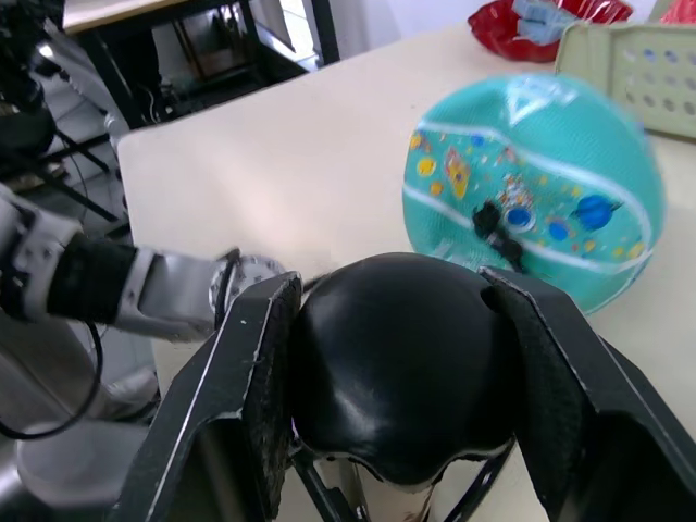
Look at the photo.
The spot at pixel (25, 261) is how far from the camera? In cm, please. Answer: 25.7 cm
Estimate depth: the spot at pixel (644, 101). In cm, please. Answer: 42.4 cm
What's the range from the camera to the spot at pixel (454, 362)? In cm, please. Answer: 7.2 cm
How do the spot at pixel (492, 352) and the spot at pixel (24, 491) compare, which is closer to the camera? Answer: The spot at pixel (492, 352)
Between the spot at pixel (546, 102) and the spot at pixel (557, 388), which is further from where the shot was taken? Answer: The spot at pixel (546, 102)
Distance from the spot at pixel (557, 388) to the spot at pixel (454, 362)? In cm, please. Answer: 1.6 cm
